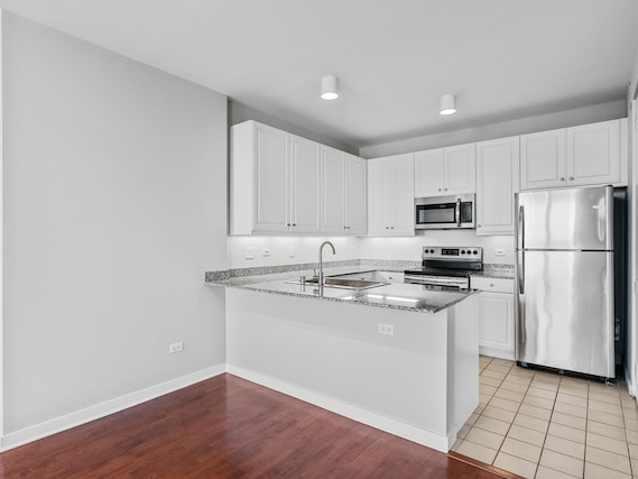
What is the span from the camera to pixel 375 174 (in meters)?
5.16

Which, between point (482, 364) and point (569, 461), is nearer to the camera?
point (569, 461)

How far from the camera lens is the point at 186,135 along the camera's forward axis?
128 inches

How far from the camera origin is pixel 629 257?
10.7 feet

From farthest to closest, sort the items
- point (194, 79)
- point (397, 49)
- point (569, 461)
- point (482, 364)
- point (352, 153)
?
1. point (352, 153)
2. point (482, 364)
3. point (194, 79)
4. point (397, 49)
5. point (569, 461)

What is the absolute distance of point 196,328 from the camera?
11.0 feet

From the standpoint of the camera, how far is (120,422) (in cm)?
264

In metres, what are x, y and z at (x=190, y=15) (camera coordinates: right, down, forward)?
(-0.80, -1.39, 2.32)

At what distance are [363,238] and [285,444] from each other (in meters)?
3.65

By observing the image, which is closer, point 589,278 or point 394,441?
point 394,441

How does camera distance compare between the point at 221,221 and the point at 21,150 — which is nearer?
the point at 21,150

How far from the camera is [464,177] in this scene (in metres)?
4.43

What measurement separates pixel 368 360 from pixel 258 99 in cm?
267

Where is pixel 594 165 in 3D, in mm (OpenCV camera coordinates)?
(2645, -710, 3622)

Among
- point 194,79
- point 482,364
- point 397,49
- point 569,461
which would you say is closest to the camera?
point 569,461

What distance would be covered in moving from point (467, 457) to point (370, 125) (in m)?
3.56

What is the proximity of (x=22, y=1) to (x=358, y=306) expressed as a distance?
2814mm

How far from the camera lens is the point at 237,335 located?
351 centimetres

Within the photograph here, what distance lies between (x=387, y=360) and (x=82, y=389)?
7.01 feet

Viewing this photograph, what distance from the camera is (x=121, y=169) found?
2824mm

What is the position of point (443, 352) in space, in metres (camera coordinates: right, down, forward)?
(0.76, 0.69, 2.29)

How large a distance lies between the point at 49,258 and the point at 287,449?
198 cm

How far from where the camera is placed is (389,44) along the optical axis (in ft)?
8.75
